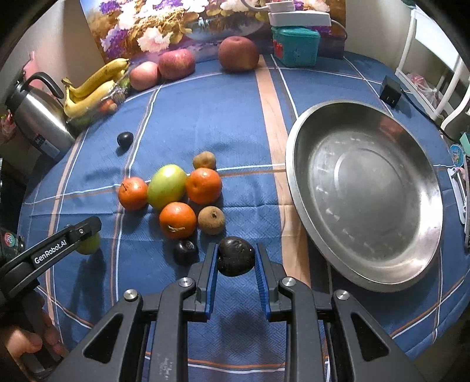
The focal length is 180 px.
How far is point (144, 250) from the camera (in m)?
0.180
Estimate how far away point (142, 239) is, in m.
0.185
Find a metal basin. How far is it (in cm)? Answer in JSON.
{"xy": [364, 186], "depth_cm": 17.1}
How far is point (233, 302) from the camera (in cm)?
15.0
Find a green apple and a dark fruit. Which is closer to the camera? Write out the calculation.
Green apple: pixel (165, 189), depth ≈ 16.8 cm
Dark fruit: pixel (235, 254), depth ≈ 10.5 cm
Depths: 10.5 < 16.8
Closer to the camera: dark fruit
